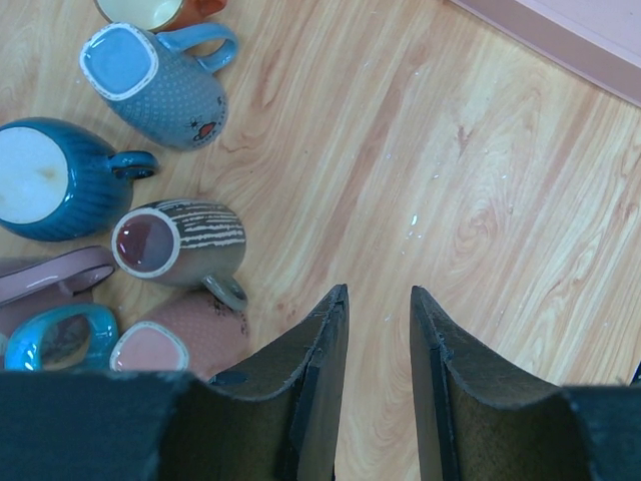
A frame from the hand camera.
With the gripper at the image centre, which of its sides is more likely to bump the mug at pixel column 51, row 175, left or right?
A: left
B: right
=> A
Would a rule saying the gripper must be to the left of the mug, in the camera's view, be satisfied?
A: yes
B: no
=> B
